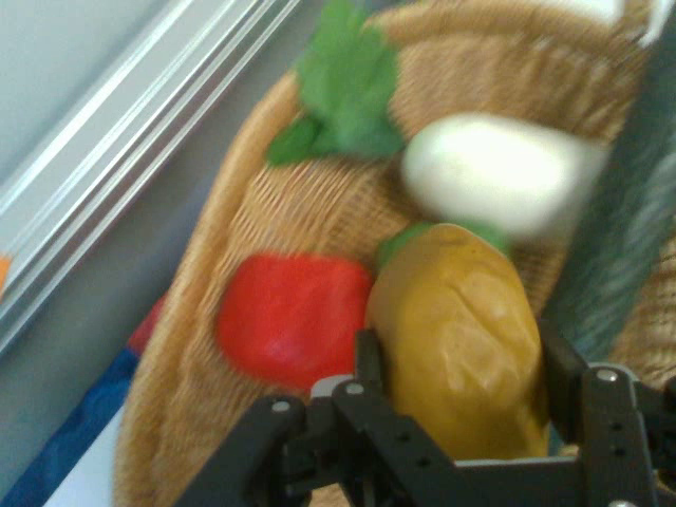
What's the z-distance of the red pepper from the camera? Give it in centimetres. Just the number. 29
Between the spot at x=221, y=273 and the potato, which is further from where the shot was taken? spot at x=221, y=273
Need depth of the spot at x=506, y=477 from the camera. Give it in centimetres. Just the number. 11
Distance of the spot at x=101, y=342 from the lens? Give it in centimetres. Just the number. 61
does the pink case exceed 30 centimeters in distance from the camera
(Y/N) Can't see any pink case
